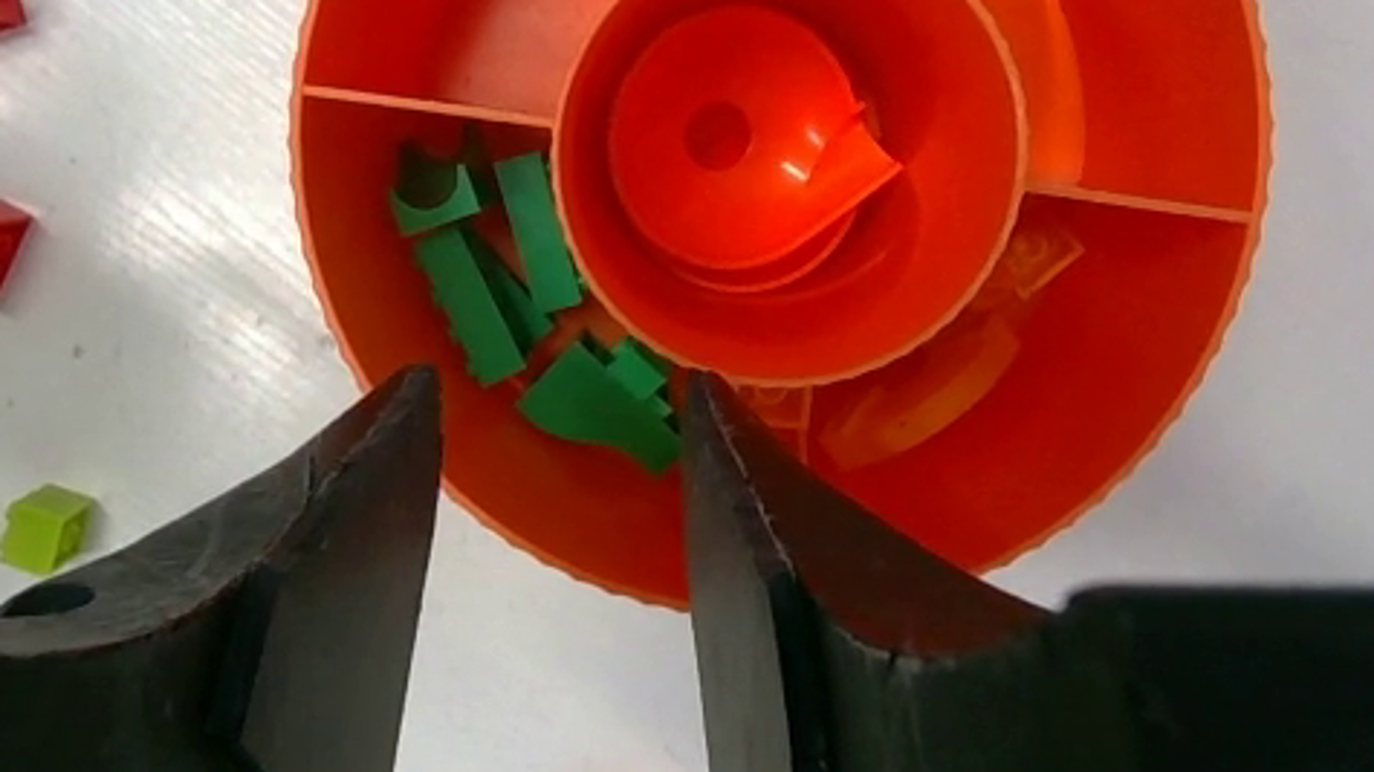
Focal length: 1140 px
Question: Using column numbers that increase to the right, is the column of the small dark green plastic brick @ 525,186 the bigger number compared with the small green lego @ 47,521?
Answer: yes

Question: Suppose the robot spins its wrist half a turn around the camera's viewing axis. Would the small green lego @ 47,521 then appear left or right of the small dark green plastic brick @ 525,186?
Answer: right

